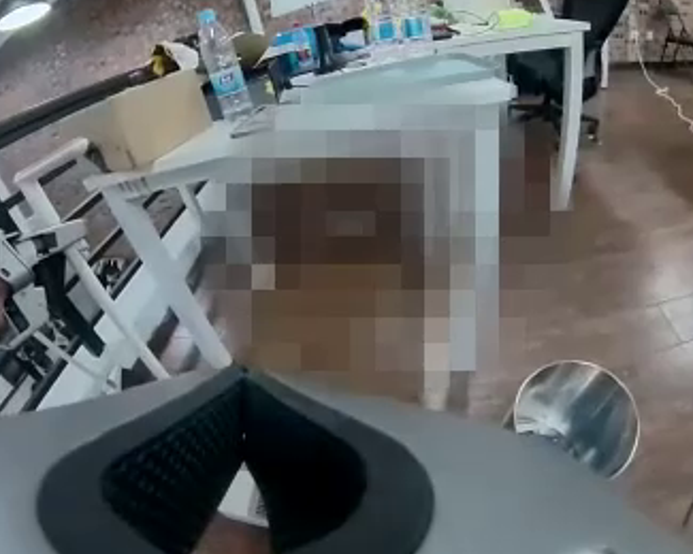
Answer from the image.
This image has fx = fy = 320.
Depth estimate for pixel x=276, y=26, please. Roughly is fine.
I'd estimate 96 inches.
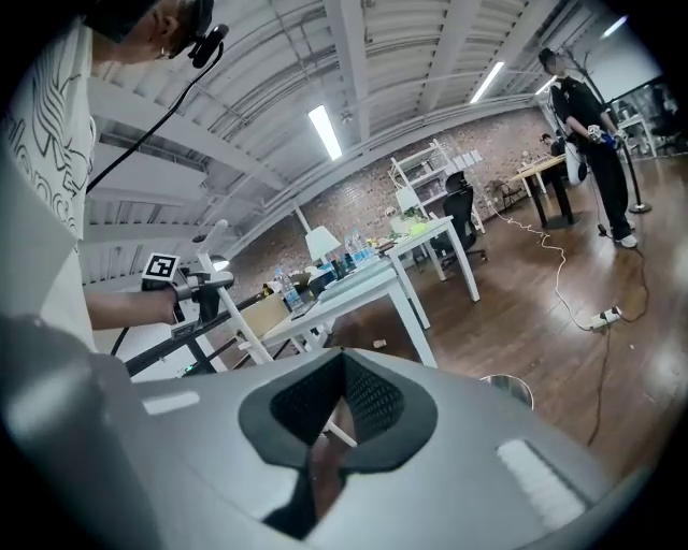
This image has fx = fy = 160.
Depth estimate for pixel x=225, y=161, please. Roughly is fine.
I'd estimate 61 inches.
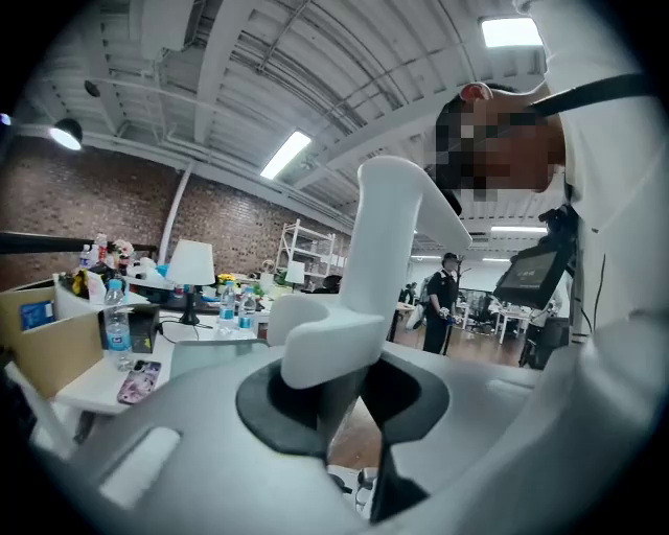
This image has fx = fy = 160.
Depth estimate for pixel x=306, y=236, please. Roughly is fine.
I'd estimate 136 inches.
